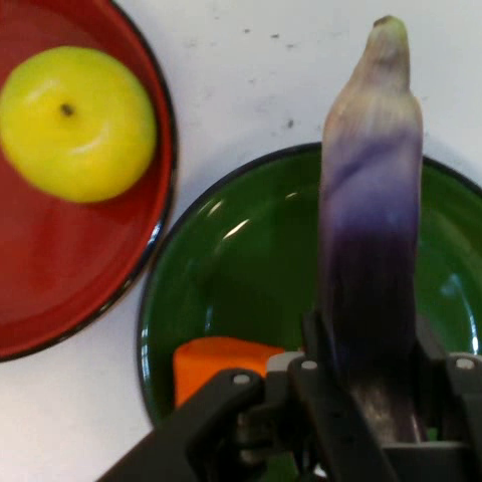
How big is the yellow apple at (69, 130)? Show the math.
Physical size ≈ 8.0 cm
Edge pixels: (23, 177), (129, 71)
Size in pixels = sqrt((129 - 23)^2 + (177 - 71)^2) = 150 px
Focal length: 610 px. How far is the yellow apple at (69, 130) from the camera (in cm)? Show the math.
Depth = focal length * physical size / size in pixels = 610 * 8.0 / 150 = 32.5 cm
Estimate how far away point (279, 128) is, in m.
0.371
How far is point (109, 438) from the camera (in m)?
0.366
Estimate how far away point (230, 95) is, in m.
0.376
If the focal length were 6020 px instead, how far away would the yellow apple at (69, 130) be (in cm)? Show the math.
Depth = focal length * physical size / size in pixels = 6020 * 8.0 / 150 = 321.1 cm
